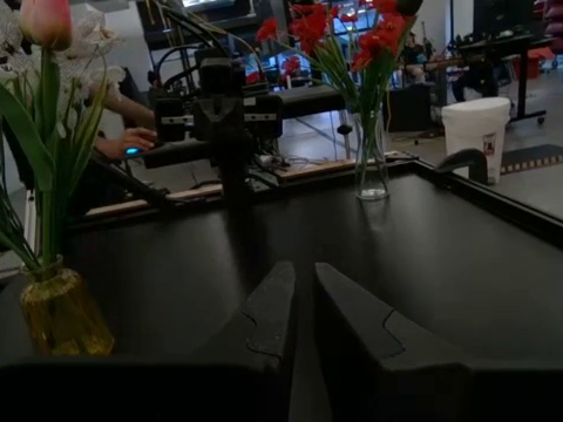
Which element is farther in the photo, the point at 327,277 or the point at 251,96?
the point at 251,96

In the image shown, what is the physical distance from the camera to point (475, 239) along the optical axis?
1.561 ft

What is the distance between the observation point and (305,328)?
1.188 ft

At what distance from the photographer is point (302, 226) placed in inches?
23.30

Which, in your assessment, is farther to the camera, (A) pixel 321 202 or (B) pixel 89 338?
(A) pixel 321 202

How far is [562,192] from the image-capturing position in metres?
2.641

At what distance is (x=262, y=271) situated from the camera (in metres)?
0.478

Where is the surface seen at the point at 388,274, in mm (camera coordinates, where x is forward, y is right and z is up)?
(430, 120, -72)

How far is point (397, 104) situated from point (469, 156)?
4805 mm

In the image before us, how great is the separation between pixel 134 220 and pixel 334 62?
0.475 m

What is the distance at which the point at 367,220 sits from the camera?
22.75 inches

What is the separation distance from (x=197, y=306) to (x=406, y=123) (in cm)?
522.1

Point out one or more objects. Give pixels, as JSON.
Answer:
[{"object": "clear glass vase", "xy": [371, 158]}]

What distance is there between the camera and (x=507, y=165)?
3.315 m

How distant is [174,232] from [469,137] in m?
2.720

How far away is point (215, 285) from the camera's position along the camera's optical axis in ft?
1.521

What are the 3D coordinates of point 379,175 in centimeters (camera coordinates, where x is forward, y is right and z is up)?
(65.9, 16.8, 6.1)

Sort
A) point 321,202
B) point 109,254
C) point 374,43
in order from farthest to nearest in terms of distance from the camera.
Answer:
point 321,202 → point 109,254 → point 374,43
